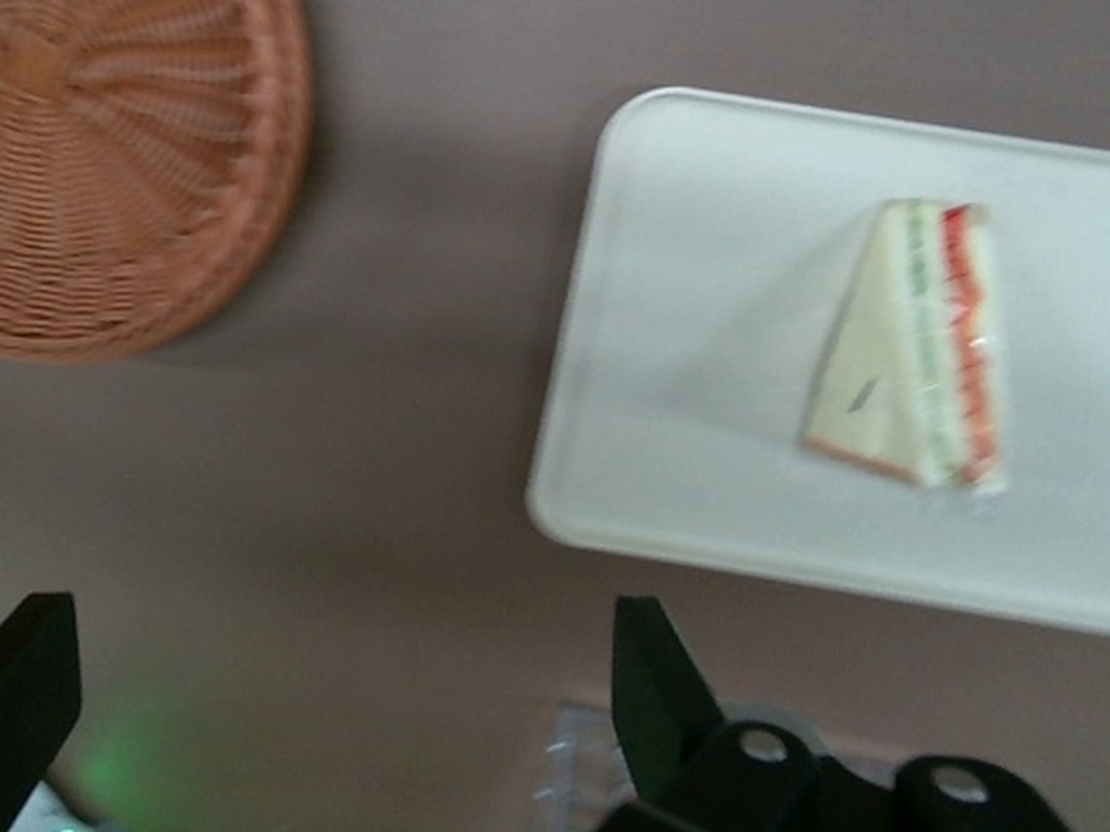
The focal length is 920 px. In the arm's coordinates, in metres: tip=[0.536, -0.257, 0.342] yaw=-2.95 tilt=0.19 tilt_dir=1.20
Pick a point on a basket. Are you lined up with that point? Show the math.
Basket: pixel (15, 60)
Where the gripper would land: (460, 205)
Offset right in the picture: about -0.226 m
Offset up in the picture: about 0.078 m
Picture right, in the arm's axes = (cos(yaw), sin(yaw)) = (cos(-2.95), sin(-2.95)) = (-0.982, -0.190)
Picture up, in the arm's axes = (-sin(yaw), cos(yaw)) = (0.190, -0.982)
Move = offset right * picture right + offset up * picture up = -0.226 * (-0.982, -0.190) + 0.078 * (0.190, -0.982) = (0.237, -0.034) m
Goal = tip + move = (0.536, -0.257) + (0.237, -0.034) = (0.773, -0.291) m
Length of the move = sqrt(0.237^2 + (-0.034)^2) = 0.239 m
Lined up (within 0.02 m)? 0.239 >= 0.02, so no
